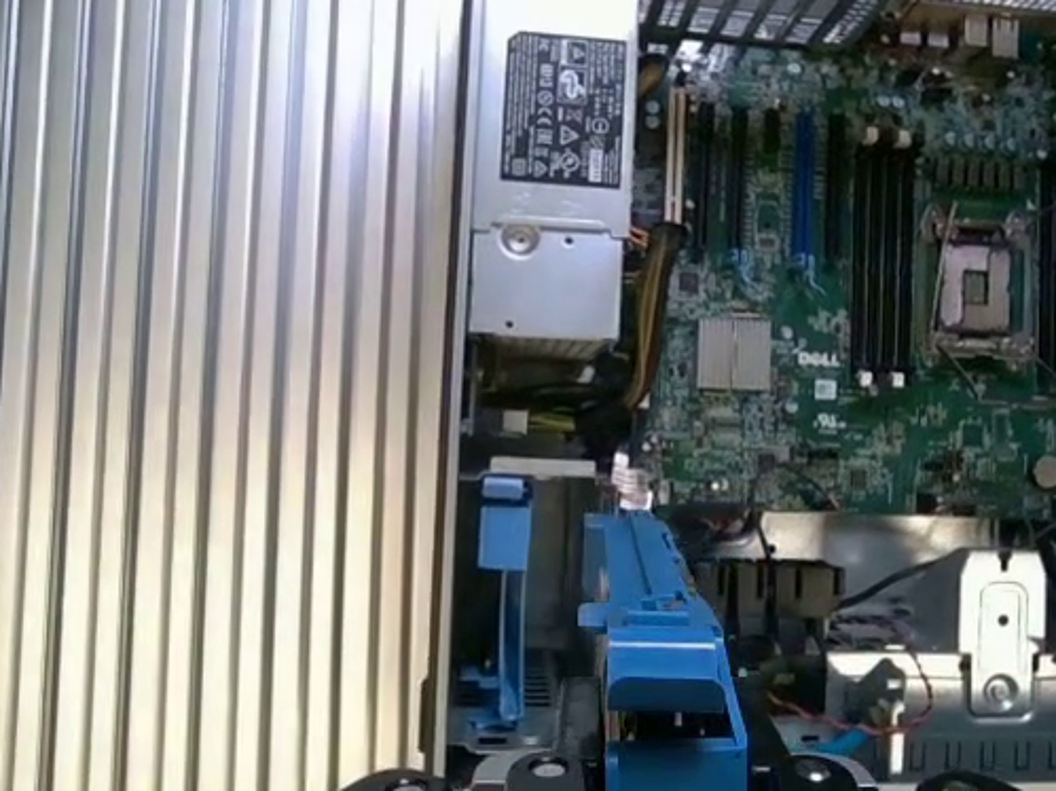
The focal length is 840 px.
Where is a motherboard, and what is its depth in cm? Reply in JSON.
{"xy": [883, 335], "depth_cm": 51.4}
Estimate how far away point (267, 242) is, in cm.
50.5
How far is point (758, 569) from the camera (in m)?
0.431
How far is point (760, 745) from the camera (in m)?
0.108
